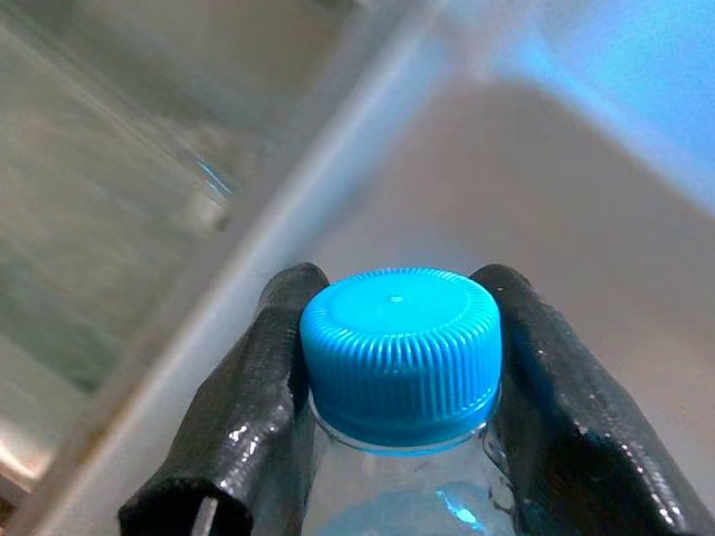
Between pixel (397,293) and pixel (384,319), what's the distance? Give it in metres. -> 0.009
So how far is pixel (392,296) from pixel (544,497)? Give it in metres. -> 0.036
How far is pixel (325,405) from pixel (246,411)? Give it in metres. -> 0.014
camera to pixel (384,319) distance pls
Give it in metres. -> 0.069
Work out how far pixel (397,293) is from the camera's viewpoint. Give it in metres. -> 0.077
Please tell me the depth of pixel (325,405) as seen from the camera. Give it in metres. -> 0.067
What's the range from the camera to pixel (449,324)? Give it in metres. -> 0.065
What's the z-distance of pixel (392,296) from the camera? Give it in metres. -> 0.076
